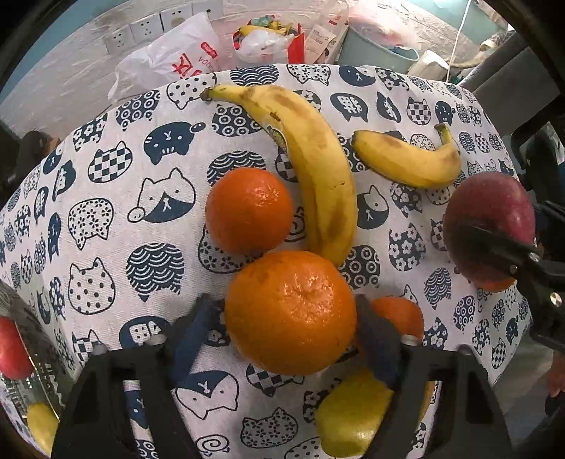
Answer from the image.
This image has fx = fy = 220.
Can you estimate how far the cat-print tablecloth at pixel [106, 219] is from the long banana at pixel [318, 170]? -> 14.3 cm
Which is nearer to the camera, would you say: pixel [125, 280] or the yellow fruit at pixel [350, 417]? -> the yellow fruit at pixel [350, 417]
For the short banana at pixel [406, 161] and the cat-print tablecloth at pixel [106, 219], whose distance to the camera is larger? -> the short banana
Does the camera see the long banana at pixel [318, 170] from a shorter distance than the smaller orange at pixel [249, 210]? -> no
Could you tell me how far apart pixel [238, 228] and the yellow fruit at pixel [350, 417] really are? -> 11.8 cm
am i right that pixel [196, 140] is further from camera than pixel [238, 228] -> yes
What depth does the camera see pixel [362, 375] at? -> 10.5 cm
